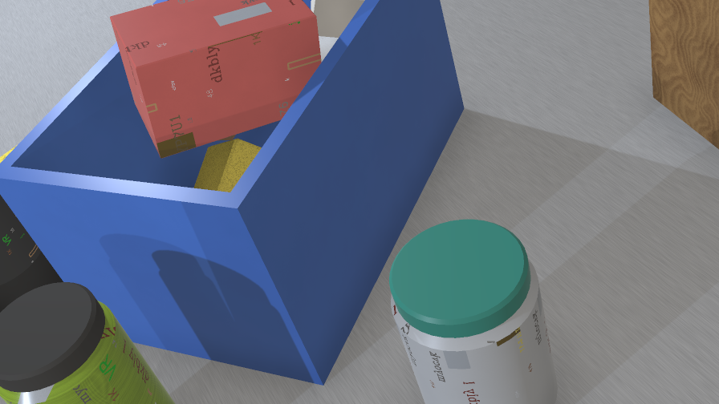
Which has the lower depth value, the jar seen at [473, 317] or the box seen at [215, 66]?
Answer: It looks like the jar is nearer.
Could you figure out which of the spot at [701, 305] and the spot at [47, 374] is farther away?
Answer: The spot at [701, 305] is further away.
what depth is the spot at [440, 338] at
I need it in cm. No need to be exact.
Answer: It's about 47 cm away.
